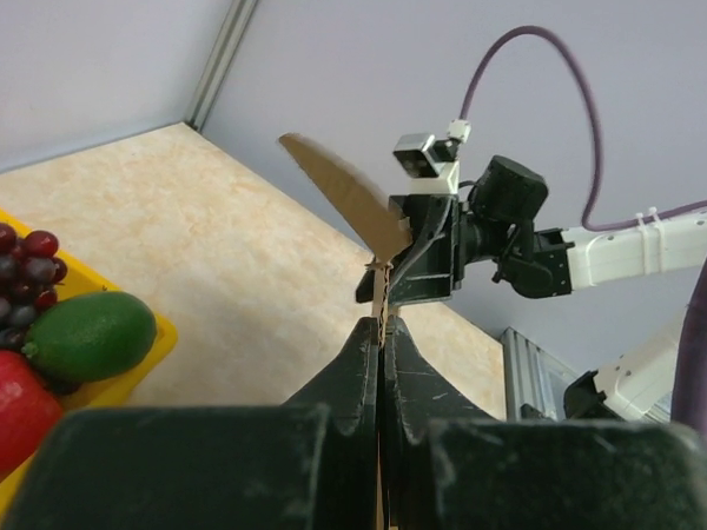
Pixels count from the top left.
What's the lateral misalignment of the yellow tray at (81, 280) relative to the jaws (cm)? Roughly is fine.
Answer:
Around 25 cm left.
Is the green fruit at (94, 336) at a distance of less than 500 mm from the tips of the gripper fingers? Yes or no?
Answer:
yes
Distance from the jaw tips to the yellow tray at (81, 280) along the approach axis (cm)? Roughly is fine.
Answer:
About 16 cm, forward only.
